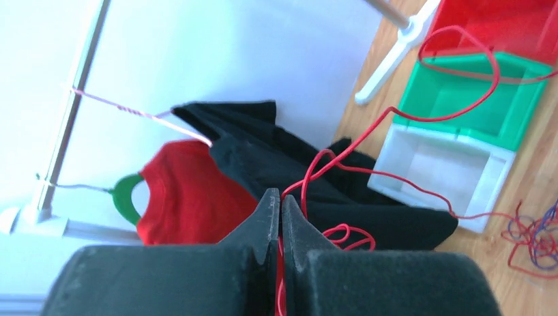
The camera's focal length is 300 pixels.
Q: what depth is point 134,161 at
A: 58.6 centimeters, roughly.
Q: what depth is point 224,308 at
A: 3.1 centimeters, roughly.
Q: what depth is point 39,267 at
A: 56.3 centimeters, roughly.
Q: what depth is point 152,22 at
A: 53.9 centimeters, roughly.
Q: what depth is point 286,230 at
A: 9.5 centimeters, roughly.
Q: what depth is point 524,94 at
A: 38.9 centimeters, roughly.
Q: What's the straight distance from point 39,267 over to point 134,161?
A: That's roughly 26.9 centimeters.
